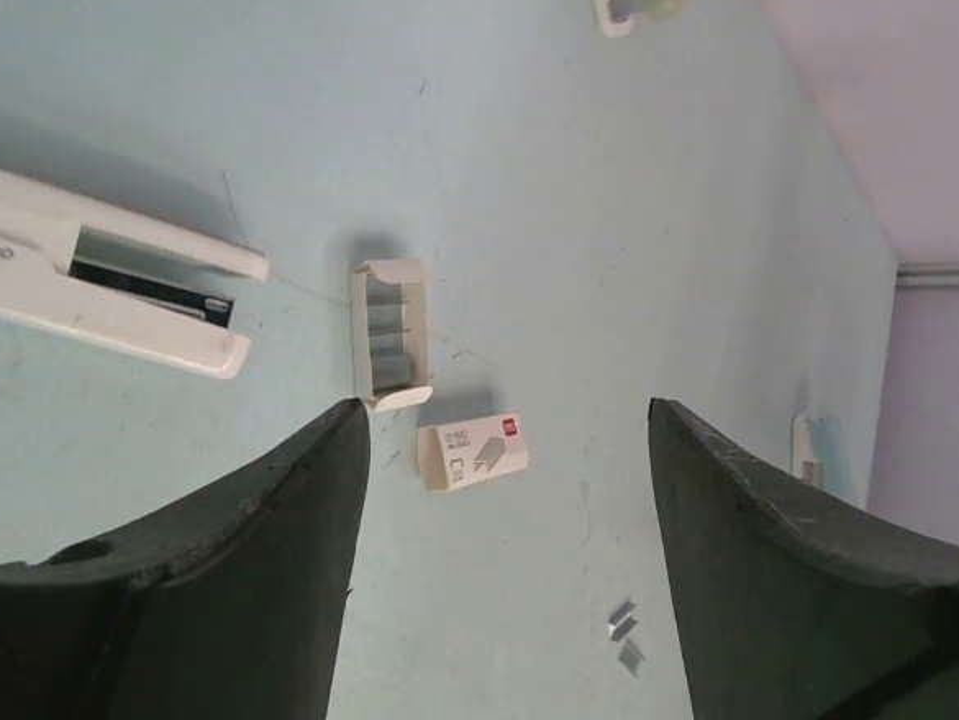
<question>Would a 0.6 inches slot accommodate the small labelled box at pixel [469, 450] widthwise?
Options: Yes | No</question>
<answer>No</answer>
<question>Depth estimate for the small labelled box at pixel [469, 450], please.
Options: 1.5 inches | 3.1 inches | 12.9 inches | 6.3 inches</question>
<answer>12.9 inches</answer>
